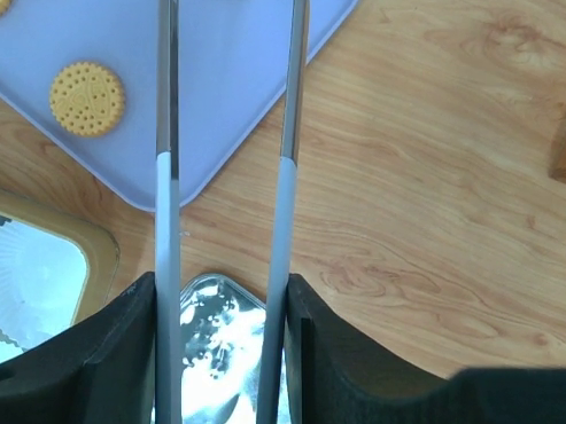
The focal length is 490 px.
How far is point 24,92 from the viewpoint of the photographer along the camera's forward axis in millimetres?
317

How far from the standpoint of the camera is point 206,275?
0.33 metres

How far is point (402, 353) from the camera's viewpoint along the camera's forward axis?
0.35 m

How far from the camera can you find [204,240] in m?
0.34

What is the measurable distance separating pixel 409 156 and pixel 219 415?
222 millimetres

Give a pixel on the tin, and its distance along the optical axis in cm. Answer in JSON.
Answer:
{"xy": [106, 257], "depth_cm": 30.5}

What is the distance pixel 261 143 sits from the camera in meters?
0.33

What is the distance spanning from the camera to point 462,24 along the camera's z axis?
0.34 metres

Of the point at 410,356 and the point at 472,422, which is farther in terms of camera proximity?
the point at 410,356

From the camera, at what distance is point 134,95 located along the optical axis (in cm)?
32.2

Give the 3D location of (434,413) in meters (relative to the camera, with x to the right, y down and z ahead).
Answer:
(0.013, 0.017, 0.043)

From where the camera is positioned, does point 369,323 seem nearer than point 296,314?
No

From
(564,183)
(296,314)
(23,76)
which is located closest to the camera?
(296,314)

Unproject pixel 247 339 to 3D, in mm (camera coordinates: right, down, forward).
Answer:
(-25, 89, 340)

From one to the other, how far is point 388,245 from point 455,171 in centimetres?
6.7

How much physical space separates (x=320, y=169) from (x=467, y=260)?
11.9 centimetres

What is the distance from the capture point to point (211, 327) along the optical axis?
1.108 feet
